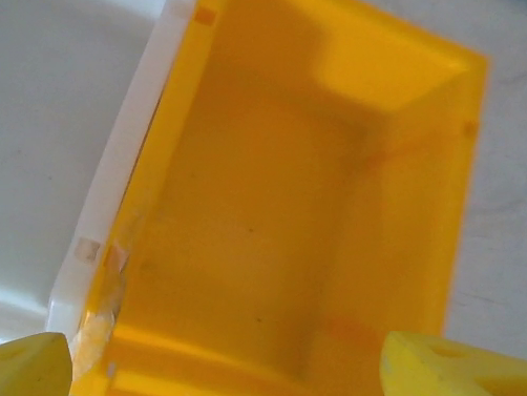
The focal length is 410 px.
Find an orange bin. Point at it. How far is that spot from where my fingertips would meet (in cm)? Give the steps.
Where the fingertips would meet: at (225, 353), depth: about 9.3 cm
Orange bin: at (287, 223), depth: about 21.8 cm
Ahead = object depth - fingertip depth = 21.8 - 9.3 = 12.5 cm
Right of the fingertips: about 3.4 cm
Down from the fingertips: about -2.2 cm
Straight-line distance = sqrt(ahead^2 + right^2 + down^2) = sqrt(12.5^2 + 3.4^2 + (-2.2)^2) = 13.1 cm
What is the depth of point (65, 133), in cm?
20.7
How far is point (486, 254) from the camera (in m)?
0.243
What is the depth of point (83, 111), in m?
0.210
